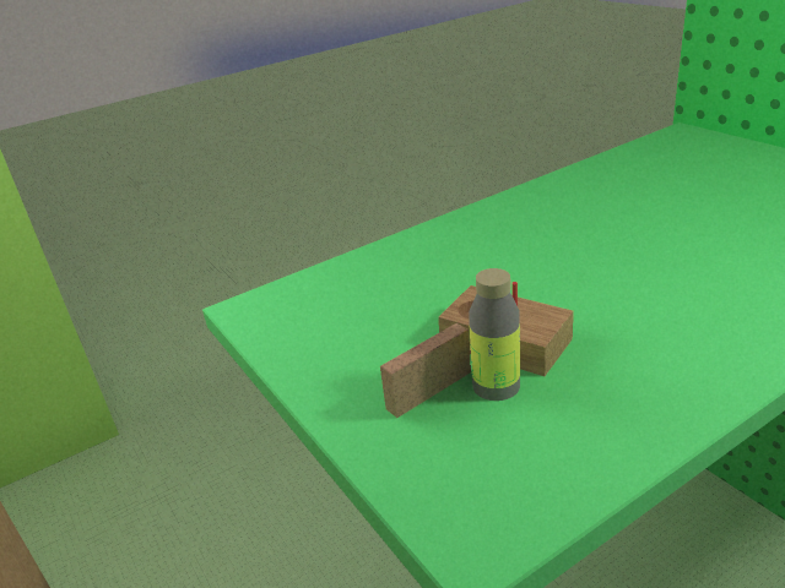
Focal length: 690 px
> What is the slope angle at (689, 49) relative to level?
90 degrees
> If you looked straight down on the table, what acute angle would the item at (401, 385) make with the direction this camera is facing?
55 degrees
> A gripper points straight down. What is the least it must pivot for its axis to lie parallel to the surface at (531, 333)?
90 degrees
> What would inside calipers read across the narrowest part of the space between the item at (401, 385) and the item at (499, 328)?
0.3 inches
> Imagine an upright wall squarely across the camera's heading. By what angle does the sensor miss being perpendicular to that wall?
58 degrees
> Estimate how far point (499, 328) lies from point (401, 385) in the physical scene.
4.0 inches
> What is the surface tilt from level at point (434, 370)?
90 degrees
